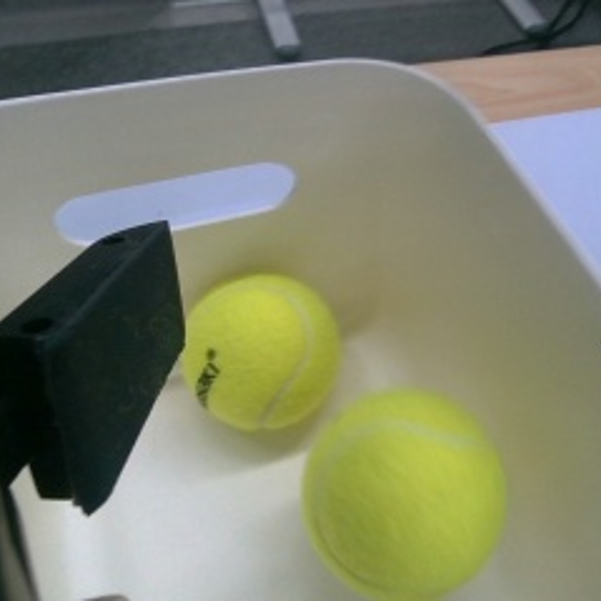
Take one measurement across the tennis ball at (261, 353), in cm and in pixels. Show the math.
Real size ≈ 6.1 cm
Endpoints: (261, 276), (261, 426)
Size in the image = 426 − 276 = 150 px
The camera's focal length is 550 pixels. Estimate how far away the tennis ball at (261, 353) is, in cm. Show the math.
Depth = focal length × real size / size in the image = 550 × 6.1 / 150 = 22.4 cm
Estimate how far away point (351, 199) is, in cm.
21.7
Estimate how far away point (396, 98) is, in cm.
18.0
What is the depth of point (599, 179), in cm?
37.2
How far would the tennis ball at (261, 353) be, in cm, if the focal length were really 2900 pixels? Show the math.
Depth = focal length × real size / size in the image = 2900 × 6.1 / 150 = 117.9 cm
